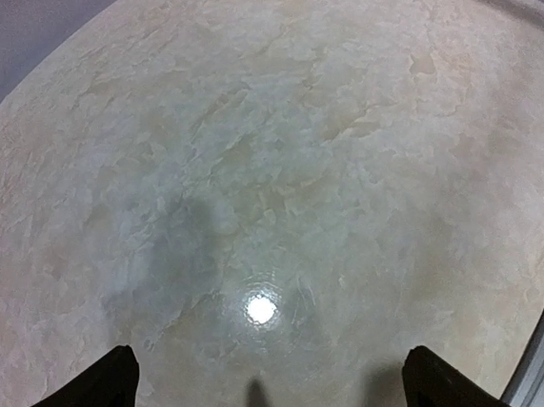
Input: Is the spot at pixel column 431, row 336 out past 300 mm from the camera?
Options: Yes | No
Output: No
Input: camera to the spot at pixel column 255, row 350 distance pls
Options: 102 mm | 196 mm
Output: 196 mm
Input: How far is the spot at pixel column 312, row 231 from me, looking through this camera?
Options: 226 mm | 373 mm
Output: 226 mm
